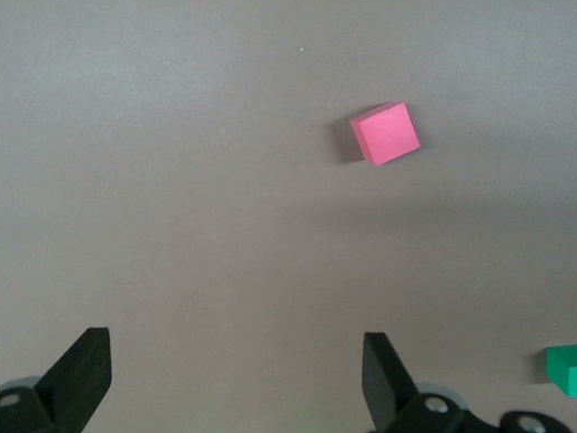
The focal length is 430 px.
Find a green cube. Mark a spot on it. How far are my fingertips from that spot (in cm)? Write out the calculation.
Where the fingertips would meet: at (237, 356), depth ≈ 16.4 cm
Green cube: at (575, 371), depth ≈ 59.6 cm
Forward = object depth − fingertip depth = 59.6 − 16.4 = 43.2 cm
Right of the fingertips ≈ 44.5 cm
Down from the fingertips ≈ 18.6 cm
Distance = √(forward² + right² + down²) = √(43.2² + 44.5² + 18.6²) = 64.7 cm
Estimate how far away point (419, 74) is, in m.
0.566
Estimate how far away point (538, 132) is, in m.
0.579
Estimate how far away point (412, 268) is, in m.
0.622
